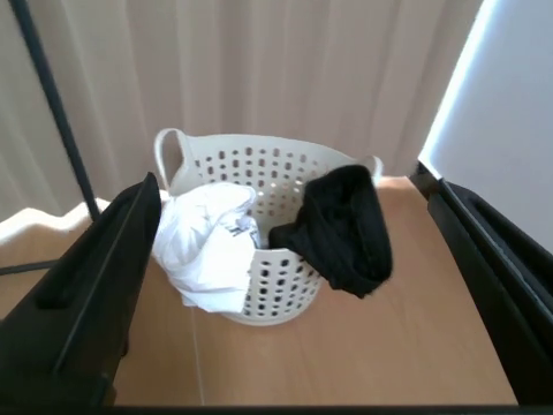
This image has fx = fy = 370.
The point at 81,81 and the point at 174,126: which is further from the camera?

the point at 174,126

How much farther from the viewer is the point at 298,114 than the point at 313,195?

38.4cm

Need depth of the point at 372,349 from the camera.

88.5cm

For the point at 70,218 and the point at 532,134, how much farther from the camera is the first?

20.9cm

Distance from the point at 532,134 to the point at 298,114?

59.0cm

